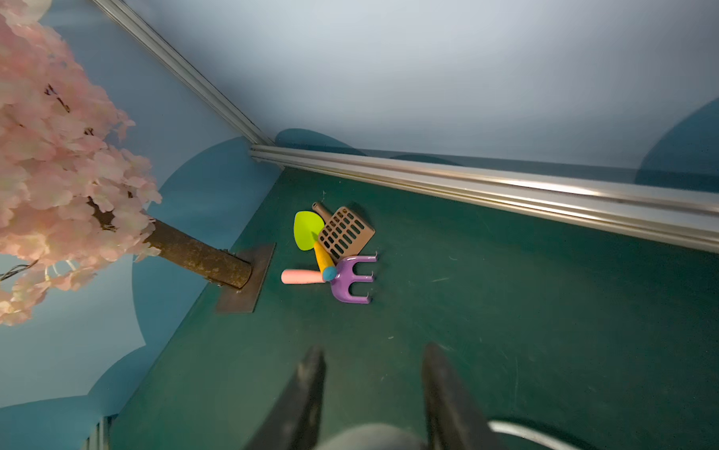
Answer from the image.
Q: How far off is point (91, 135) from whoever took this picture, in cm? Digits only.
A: 41.2
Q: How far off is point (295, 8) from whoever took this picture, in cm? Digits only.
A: 30.8
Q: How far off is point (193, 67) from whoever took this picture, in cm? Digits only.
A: 61.0
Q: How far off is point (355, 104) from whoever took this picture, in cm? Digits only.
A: 40.6
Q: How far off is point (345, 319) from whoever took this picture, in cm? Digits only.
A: 42.5
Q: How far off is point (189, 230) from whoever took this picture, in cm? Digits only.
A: 70.3
